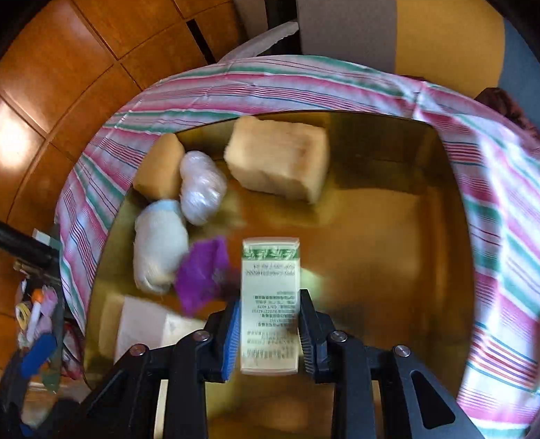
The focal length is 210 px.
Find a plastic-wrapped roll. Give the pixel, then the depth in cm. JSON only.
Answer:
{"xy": [202, 185], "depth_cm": 17.4}

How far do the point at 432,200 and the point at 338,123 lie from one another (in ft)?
0.327

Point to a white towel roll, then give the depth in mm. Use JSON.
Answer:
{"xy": [160, 246], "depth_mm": 151}

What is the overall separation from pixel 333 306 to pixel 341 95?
9.90 inches

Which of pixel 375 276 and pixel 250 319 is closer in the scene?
pixel 250 319

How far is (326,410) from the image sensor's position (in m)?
0.101

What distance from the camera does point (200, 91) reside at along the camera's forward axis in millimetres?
354

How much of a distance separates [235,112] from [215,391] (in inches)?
12.69

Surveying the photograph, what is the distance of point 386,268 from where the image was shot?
0.449ft

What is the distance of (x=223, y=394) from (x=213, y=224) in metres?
0.150

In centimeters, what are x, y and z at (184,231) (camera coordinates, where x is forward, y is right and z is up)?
(17.3, -7.3, -0.9)

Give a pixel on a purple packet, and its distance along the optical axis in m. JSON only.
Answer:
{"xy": [203, 274], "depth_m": 0.129}

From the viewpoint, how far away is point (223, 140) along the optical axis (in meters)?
0.198

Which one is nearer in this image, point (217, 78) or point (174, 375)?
point (174, 375)

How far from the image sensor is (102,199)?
0.977 ft

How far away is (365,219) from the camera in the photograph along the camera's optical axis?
157mm

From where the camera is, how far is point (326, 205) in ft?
0.564

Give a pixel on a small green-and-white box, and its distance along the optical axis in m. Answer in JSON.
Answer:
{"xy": [270, 302], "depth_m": 0.106}

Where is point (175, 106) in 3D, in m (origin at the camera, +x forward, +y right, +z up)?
(0.357, -0.187, 0.230)

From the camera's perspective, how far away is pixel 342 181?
0.178 m

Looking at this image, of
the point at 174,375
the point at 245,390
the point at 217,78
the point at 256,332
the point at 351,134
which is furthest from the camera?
the point at 217,78
